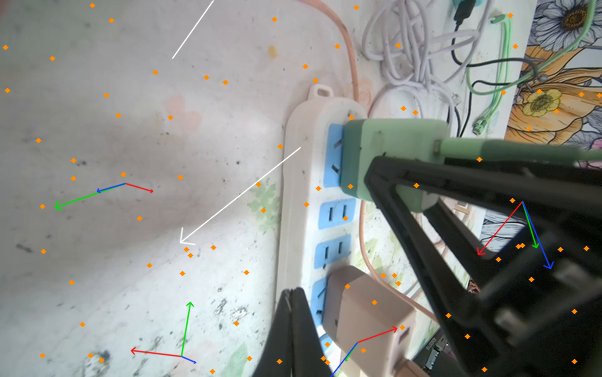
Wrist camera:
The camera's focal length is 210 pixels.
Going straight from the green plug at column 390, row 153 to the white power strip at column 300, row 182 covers 4.9 centimeters.
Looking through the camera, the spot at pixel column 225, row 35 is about 10.3 centimeters away.
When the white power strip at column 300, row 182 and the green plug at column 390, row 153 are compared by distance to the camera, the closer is the green plug.
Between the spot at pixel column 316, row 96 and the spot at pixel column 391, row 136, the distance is 5.7 centimeters.
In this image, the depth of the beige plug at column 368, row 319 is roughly 11.7 centimeters.
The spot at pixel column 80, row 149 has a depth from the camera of 8.0 centimeters.
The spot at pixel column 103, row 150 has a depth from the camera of 8.4 centimeters.
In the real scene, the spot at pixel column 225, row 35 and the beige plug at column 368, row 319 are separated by 15.8 centimeters, point to point.
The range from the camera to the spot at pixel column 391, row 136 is 10.2 centimeters.
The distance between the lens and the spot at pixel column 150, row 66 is 8.8 centimeters.
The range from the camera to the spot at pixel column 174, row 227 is 10.5 centimeters.
